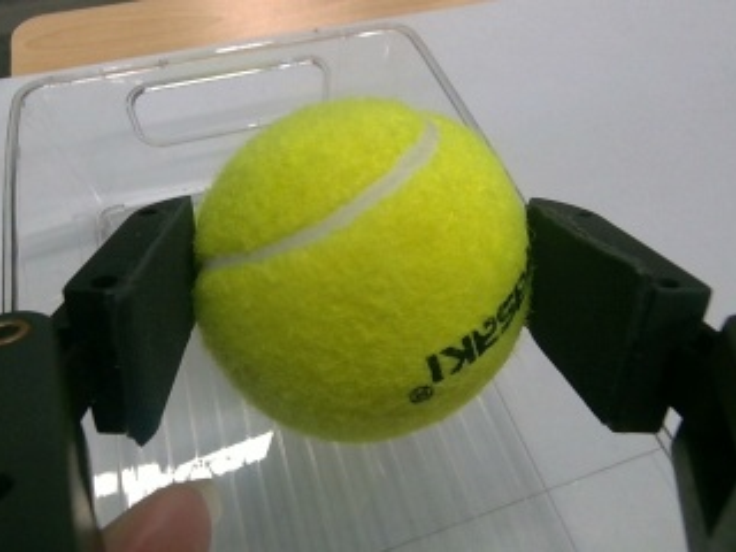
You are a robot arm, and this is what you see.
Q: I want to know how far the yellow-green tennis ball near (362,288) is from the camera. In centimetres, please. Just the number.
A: 6.8
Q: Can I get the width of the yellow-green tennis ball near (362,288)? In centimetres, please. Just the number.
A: 5.2
